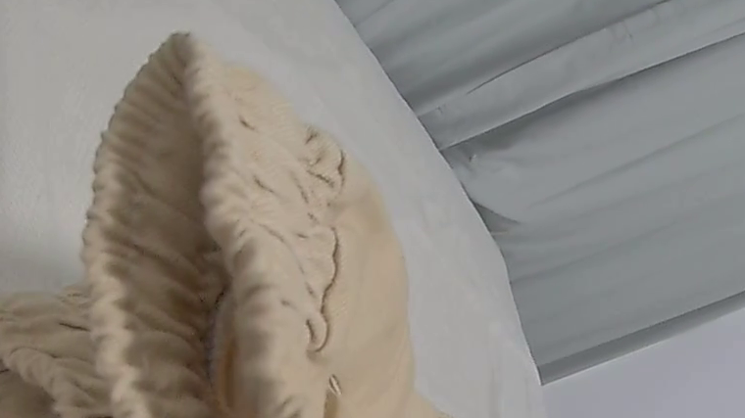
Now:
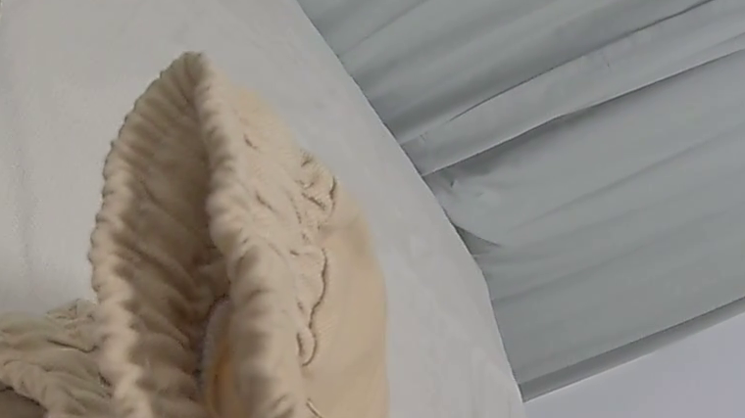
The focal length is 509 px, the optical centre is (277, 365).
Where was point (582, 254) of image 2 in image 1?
[601, 233]
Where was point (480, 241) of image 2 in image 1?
[498, 217]
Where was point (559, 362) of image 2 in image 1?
[576, 346]
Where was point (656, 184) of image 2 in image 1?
[677, 162]
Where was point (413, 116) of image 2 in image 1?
[428, 89]
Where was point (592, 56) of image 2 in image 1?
[613, 28]
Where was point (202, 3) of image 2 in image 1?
out of view
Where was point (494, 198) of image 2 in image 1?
[513, 173]
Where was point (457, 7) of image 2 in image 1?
out of view
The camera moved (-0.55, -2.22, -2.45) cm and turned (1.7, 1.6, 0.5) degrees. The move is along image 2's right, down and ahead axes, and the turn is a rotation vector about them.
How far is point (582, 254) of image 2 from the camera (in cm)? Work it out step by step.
In image 1: (601, 233)
Lens distortion: too large to triangulate
Depth by eye ~ 149.0 cm
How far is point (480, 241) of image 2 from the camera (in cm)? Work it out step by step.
In image 1: (498, 217)
Lens distortion: too large to triangulate
Depth by eye ~ 149.6 cm
